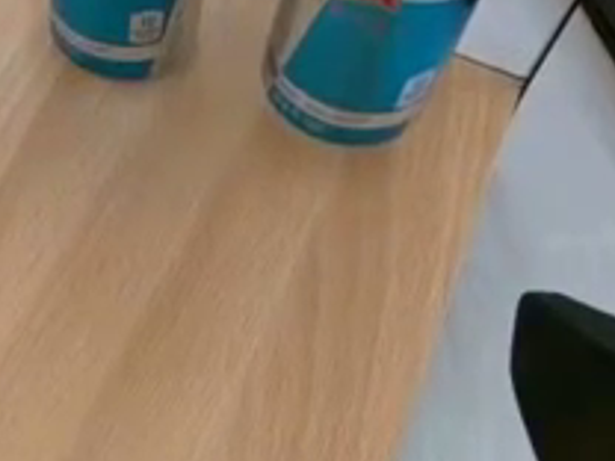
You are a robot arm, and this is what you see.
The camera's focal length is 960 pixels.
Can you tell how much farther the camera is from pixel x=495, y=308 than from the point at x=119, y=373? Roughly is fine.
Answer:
approximately 10 cm
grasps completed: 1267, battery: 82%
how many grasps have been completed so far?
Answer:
1267 grasps have been completed so far.
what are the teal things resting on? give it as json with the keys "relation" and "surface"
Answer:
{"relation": "on", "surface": "light wooden tabletop"}
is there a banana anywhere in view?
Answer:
no, there's no banana in view.
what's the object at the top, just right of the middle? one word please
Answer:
can
